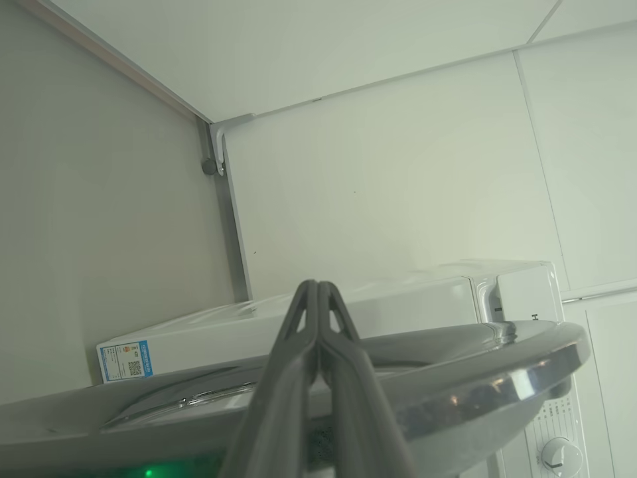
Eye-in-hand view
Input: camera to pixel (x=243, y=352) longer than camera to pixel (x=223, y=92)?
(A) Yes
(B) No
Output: B
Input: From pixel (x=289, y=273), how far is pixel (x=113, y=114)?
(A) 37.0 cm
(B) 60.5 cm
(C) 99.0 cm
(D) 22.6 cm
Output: B
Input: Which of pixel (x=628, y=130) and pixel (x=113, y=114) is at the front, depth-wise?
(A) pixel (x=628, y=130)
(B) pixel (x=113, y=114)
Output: B
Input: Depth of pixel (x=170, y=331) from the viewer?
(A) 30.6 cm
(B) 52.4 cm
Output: B
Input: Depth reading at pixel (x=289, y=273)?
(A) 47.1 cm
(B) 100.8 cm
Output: B
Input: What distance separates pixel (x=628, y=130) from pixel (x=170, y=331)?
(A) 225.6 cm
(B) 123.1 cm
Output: B
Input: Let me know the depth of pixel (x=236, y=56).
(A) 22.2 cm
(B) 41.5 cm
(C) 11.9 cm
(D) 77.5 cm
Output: D
